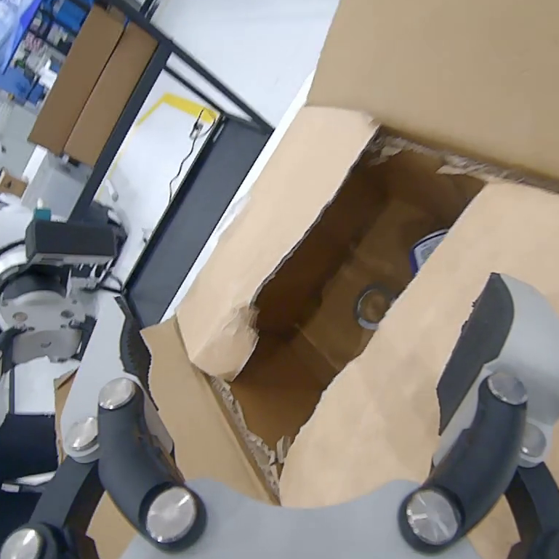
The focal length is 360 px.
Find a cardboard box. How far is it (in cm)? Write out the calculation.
Position in the image: (134, 51)
Edge pixels: (76, 160), (144, 31)
Apparent size = sqrt((144 - 76)^2 + (160 - 31)^2) = 146 px
Real size: about 30.5 cm
Depth = focal length * real size / apparent size = 360 * 30.5 / 146 = 75.2 cm
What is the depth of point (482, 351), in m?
0.084
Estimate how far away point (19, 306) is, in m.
0.311
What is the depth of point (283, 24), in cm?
199.5
